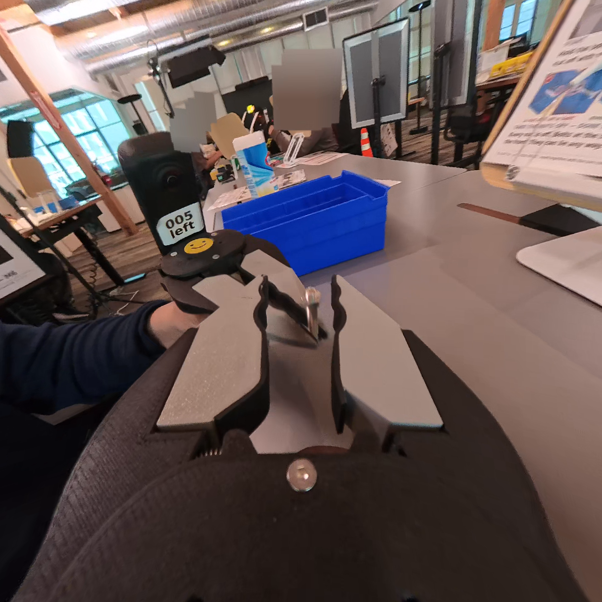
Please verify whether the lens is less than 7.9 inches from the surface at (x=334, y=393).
yep

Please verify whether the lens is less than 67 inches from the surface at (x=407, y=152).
nope

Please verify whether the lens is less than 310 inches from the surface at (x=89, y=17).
yep

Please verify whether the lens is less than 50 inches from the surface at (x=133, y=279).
nope

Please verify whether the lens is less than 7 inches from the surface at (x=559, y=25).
nope

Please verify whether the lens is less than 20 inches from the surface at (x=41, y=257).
nope

